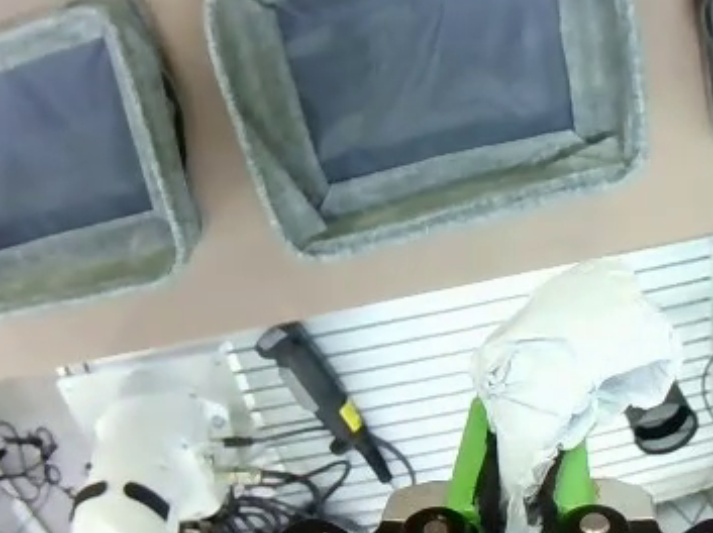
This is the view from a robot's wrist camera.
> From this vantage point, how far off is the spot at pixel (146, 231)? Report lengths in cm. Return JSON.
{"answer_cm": 62.7}
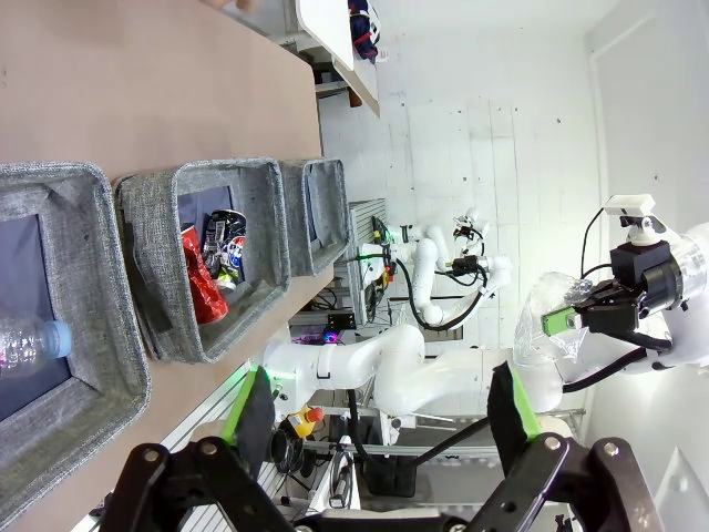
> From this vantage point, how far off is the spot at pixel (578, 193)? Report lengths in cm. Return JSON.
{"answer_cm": 316.2}
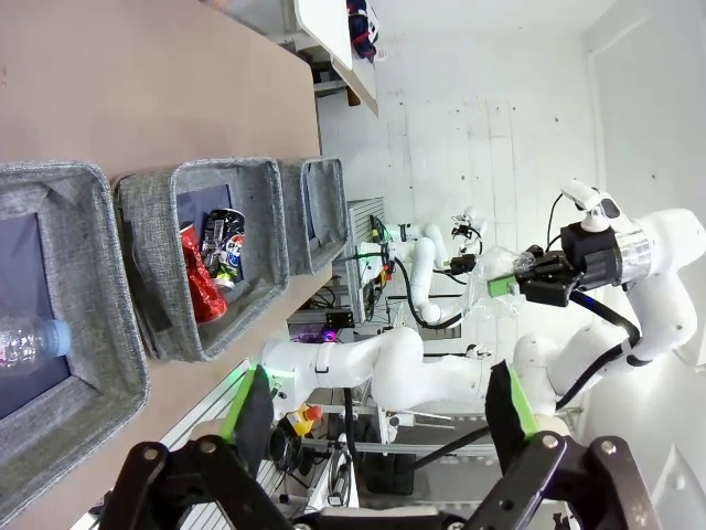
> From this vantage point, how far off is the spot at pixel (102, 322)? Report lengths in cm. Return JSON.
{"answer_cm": 32.8}
